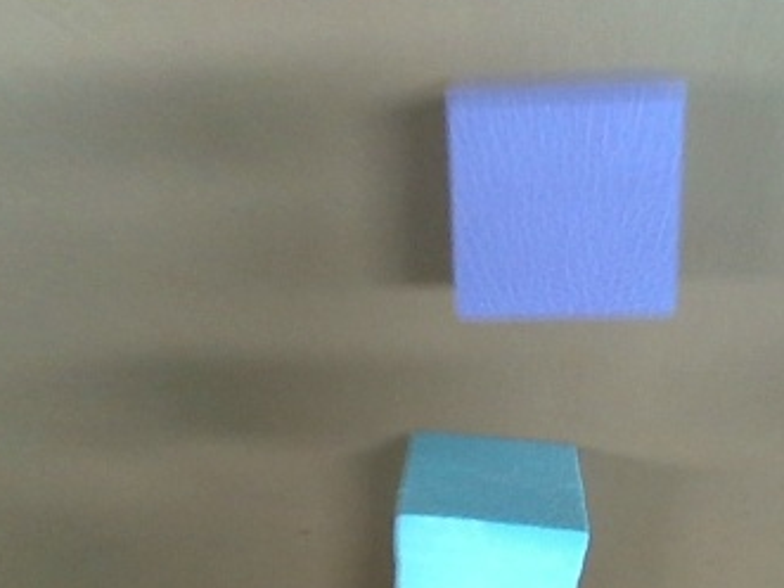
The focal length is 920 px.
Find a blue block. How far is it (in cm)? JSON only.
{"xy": [562, 167], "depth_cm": 22.7}
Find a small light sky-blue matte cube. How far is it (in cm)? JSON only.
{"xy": [493, 532], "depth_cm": 27.2}
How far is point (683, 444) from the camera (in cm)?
31.4
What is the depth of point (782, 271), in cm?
28.8
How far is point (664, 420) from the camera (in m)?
0.311
